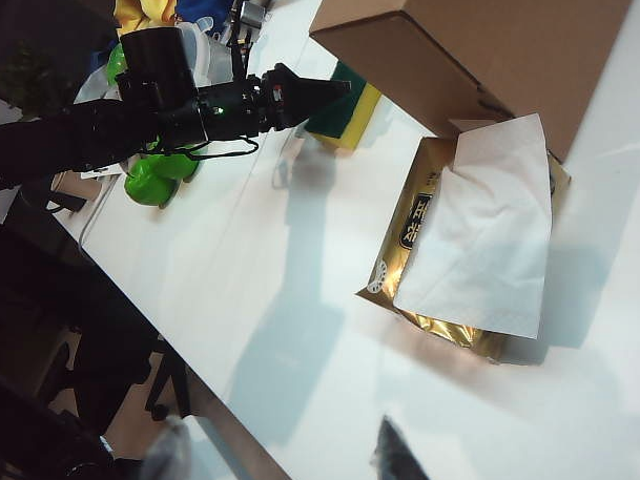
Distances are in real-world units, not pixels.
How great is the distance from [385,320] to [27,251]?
163.6 cm

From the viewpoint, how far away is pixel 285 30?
30.02 inches

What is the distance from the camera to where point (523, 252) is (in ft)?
0.91

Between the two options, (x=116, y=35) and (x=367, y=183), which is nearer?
(x=367, y=183)

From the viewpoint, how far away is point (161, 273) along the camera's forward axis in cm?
79.2

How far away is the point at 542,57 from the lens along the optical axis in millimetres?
288

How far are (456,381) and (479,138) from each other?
16.7 cm

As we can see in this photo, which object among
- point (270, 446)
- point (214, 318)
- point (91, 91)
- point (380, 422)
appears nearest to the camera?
point (380, 422)

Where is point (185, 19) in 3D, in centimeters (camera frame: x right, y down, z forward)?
(-26.7, -43.8, 96.0)

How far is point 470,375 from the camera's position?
32.8 centimetres

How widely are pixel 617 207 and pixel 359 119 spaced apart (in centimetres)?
27.8

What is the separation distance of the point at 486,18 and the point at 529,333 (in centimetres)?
17.8

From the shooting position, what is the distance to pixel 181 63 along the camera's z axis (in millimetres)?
463

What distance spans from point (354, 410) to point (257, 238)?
0.902 feet

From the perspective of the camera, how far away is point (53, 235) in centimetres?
350.9

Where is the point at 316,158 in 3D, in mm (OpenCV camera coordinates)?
(-4, -98, 567)

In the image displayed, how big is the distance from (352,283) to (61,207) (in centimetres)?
132.5

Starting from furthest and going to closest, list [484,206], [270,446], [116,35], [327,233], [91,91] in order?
1. [116,35]
2. [91,91]
3. [327,233]
4. [270,446]
5. [484,206]

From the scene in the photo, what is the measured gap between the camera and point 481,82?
0.27 meters

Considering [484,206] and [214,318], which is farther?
[214,318]

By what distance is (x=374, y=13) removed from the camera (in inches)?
9.63

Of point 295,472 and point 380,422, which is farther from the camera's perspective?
point 295,472

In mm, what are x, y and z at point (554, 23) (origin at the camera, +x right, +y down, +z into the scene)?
(142, -131, 287)
